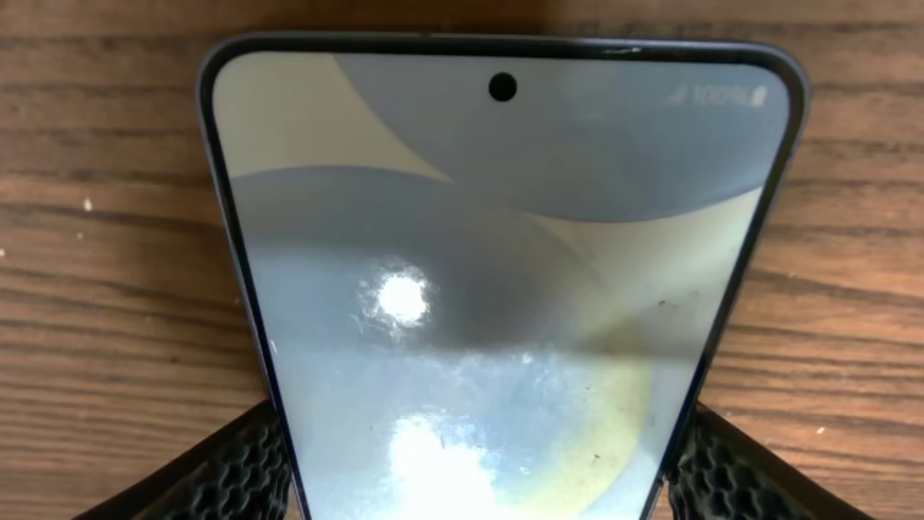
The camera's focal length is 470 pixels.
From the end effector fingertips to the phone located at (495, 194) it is 5.3 cm.
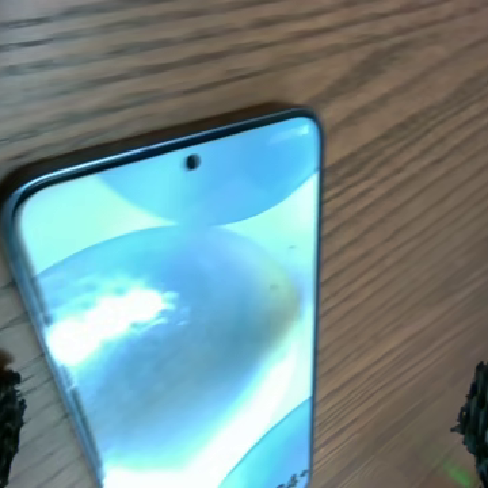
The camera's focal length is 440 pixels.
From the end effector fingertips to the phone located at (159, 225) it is 4.0 cm.
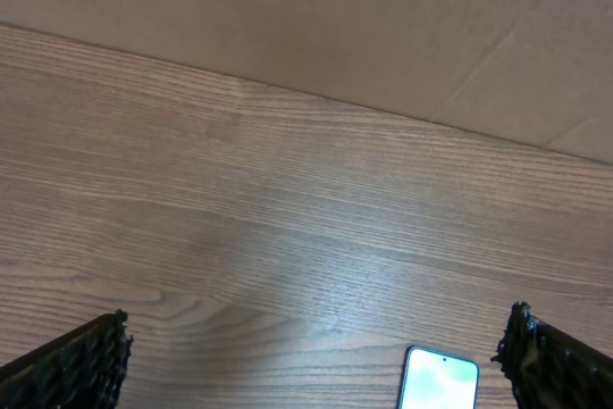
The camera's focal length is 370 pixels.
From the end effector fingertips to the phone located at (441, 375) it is 33.9 cm.
